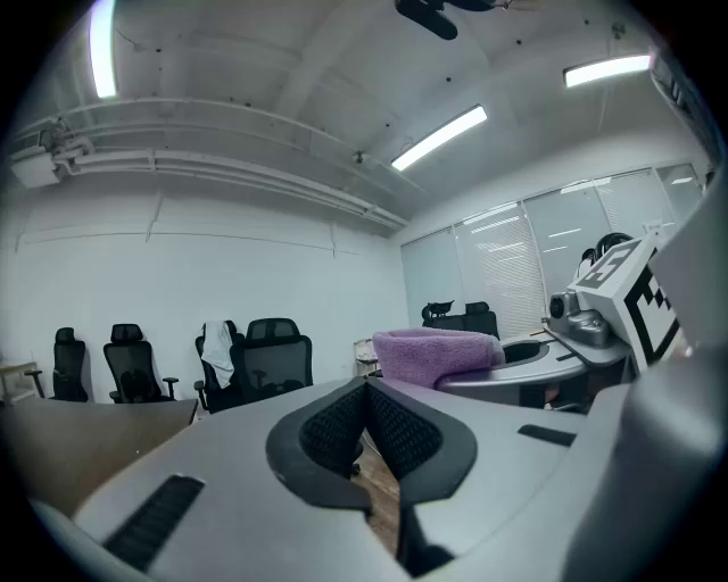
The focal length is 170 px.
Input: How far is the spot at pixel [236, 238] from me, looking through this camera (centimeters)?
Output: The camera sees the spot at pixel [236, 238] at a depth of 175.8 centimeters.
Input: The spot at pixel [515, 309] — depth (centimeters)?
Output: In this image, the depth of the spot at pixel [515, 309] is roughly 182.2 centimeters.
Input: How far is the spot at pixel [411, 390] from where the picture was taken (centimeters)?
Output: Relative to the camera, the spot at pixel [411, 390] sits at a depth of 9.3 centimeters.
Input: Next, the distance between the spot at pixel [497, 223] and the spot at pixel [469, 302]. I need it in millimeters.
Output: The distance separating the spot at pixel [497, 223] and the spot at pixel [469, 302] is roughly 1219 millimeters.
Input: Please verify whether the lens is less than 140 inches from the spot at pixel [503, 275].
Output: yes
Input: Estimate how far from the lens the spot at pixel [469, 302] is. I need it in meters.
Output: The estimated depth of the spot at pixel [469, 302] from the camera is 2.304 meters.
